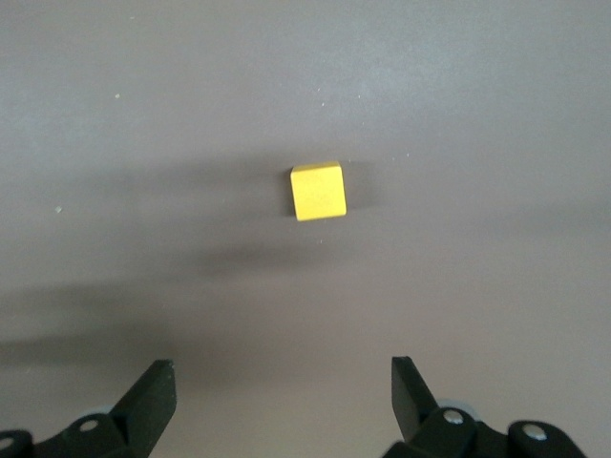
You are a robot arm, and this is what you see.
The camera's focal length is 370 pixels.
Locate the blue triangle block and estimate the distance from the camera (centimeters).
The camera can't see the blue triangle block from here.
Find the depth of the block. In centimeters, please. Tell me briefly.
37.0 centimetres.
